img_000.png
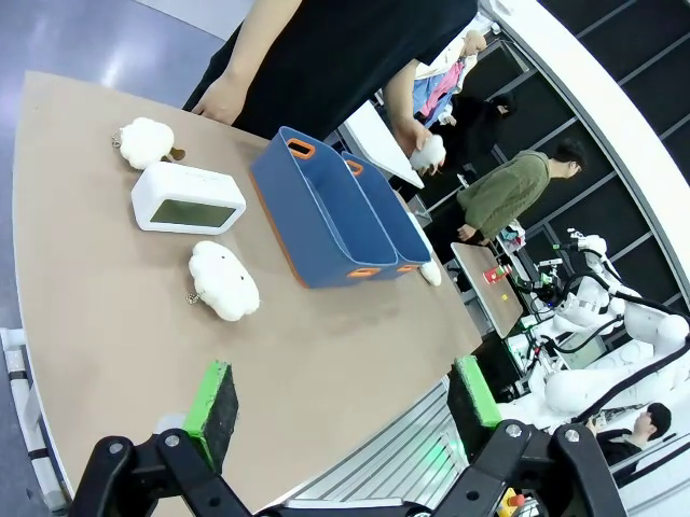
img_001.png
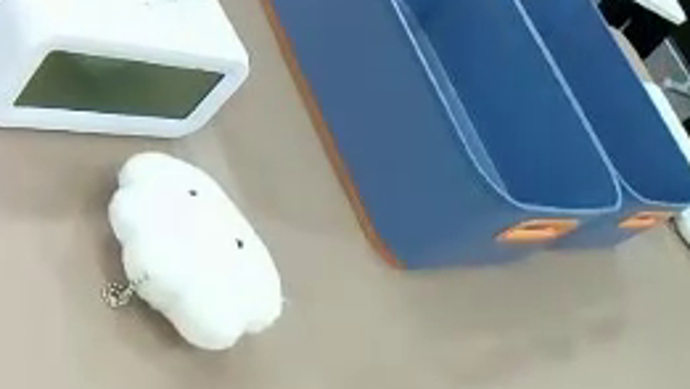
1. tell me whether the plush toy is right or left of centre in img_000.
Left.
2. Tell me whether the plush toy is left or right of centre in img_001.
Left.
